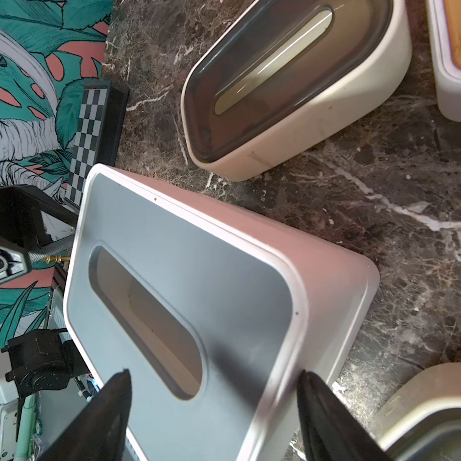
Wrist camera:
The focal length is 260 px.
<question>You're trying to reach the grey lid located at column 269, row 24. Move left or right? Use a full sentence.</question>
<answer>The side of the gripper that the grey lid located at column 269, row 24 is on is the right.</answer>
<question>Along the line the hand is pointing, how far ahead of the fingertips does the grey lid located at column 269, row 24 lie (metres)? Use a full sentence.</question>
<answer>Only counting the approach direction, the grey lid located at column 269, row 24 is forward of the fingertip plane by 0.217 metres.</answer>
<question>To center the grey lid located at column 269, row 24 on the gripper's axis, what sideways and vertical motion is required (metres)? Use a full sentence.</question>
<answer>Aligning the claw with the grey lid located at column 269, row 24 in the gripper's frame takes 0.049 metres right and 0.142 metres up.</answer>
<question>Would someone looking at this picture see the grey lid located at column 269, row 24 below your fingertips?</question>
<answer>No.</answer>
